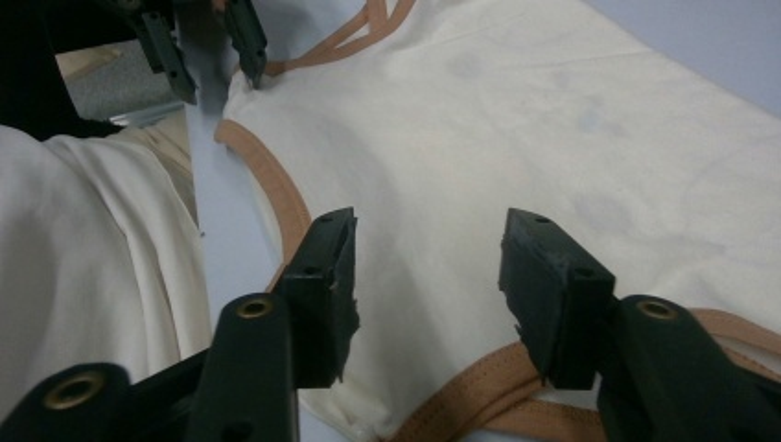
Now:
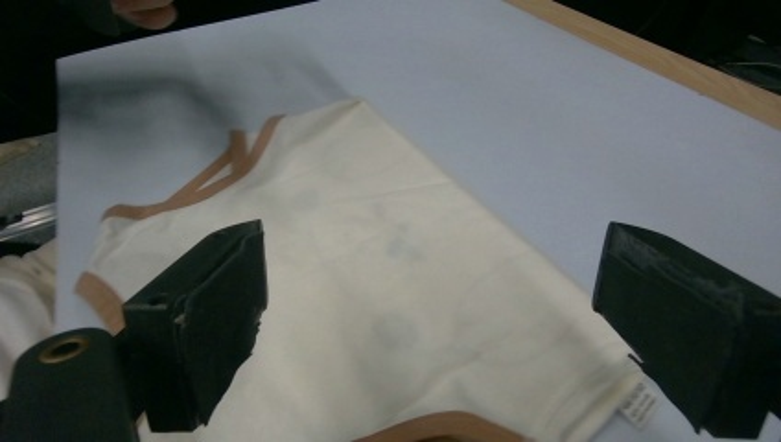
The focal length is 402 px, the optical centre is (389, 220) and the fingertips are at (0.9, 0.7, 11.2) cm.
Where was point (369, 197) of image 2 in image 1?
[545, 66]
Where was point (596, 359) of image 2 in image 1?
out of view
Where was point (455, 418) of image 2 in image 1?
[710, 318]
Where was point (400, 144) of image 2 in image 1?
[576, 10]
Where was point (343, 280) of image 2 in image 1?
[527, 152]
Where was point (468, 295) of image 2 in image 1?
[697, 180]
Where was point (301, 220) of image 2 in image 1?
[463, 85]
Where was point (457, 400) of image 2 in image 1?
[705, 297]
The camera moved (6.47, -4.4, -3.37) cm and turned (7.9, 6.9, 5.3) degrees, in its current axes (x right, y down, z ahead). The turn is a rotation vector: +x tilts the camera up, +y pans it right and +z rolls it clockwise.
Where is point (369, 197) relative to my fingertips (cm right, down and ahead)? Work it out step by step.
Same point in image 1: (545, 66)
Lens distortion: small
Corrected for the turn = (545, 66) rotated by (-7.9, -6.9, -5.3) degrees = (475, 121)
Disparity in x = 475 - 369 = 106 px
Pixels from centre = 475 - 389 = 86 px
Depth = (focal length * move right - pixels from centre * move ahead) / disparity = (402 * 6.47 - 86 * (-3.37)) / 106 = (2600.94 - (-289.82)) / 106 = 2890.76 / 106 = 27.3 cm
Right of the camera = (x - centre x) * depth / focal length = (369 - 389) * 27.3 / 402 = -1.4 cm
Down from the camera = (y - centre y) * depth / focal length = (197 - 220) * 27.3 / 402 = -1.6 cm
Offset = (right, down, depth) - fingertips = (-1.4, -1.6, 27.3) - (0.9, 0.7, 11.2) = (-2.3, -2.3, 16.1) cm
Is that point where the fingertips would close? no
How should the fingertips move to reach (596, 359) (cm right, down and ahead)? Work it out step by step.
Same point in image 1: out of view, so can't triangulate
Depth ≈ 19.1 cm
Right of the camera = (x - centre x) * depth / focal length = (596 - 389) * 19.1 / 402 = 9.8 cm
Down from the camera = (y - centre y) * depth / focal length = (359 - 220) * 19.1 / 402 = 6.6 cm
Offset = (right, down, depth) - fingertips = (9.8, 6.6, 19.1) - (0.9, 0.7, 11.2) = (8.9, 5.9, 7.9) cm
Is that point where the fingertips would close? no
